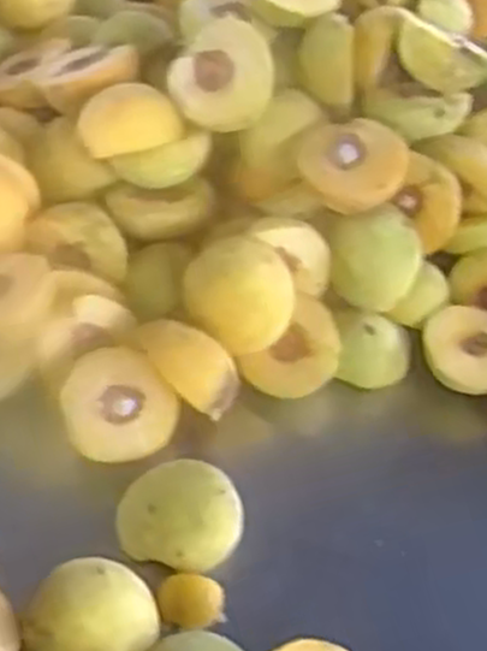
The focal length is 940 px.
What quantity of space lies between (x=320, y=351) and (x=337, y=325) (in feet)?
0.111

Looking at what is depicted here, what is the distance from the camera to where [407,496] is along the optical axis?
50.9cm

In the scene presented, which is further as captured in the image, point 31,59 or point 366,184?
point 31,59

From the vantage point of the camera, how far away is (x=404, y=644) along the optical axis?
444 mm

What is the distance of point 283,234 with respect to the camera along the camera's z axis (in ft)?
1.767

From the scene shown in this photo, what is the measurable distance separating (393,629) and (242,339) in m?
0.172

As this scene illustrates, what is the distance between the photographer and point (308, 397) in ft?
1.831

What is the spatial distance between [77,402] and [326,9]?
294mm

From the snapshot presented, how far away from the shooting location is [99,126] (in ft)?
1.792

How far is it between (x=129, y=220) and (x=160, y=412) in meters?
0.128

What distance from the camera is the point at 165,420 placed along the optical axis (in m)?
0.498

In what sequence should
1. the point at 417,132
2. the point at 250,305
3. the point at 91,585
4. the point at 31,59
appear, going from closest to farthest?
1. the point at 91,585
2. the point at 250,305
3. the point at 417,132
4. the point at 31,59

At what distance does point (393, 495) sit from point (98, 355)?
17.7 cm

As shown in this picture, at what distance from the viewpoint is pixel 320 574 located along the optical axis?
0.469m

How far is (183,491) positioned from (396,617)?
0.402ft

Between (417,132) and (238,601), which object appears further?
(417,132)

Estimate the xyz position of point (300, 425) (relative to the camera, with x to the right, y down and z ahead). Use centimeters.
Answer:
(3.3, 5.9, 54.9)

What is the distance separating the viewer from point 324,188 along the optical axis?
53.6cm

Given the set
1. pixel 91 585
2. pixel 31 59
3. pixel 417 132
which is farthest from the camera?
pixel 31 59

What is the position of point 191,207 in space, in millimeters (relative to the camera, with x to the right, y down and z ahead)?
(-31, -70, 573)

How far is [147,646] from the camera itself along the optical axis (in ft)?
1.380

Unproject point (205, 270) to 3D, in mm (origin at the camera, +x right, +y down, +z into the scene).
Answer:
(-21, -30, 519)
